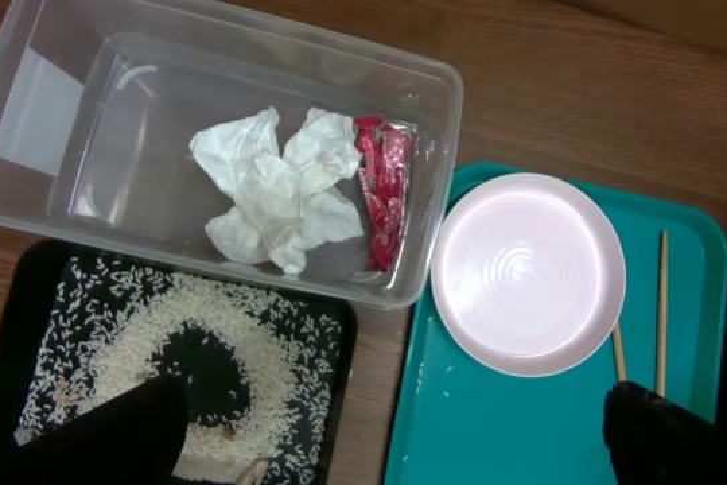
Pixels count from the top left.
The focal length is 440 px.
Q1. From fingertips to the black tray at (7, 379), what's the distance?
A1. 42 cm

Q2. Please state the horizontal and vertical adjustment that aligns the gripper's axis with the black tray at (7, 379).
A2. 32 cm to the left and 18 cm down

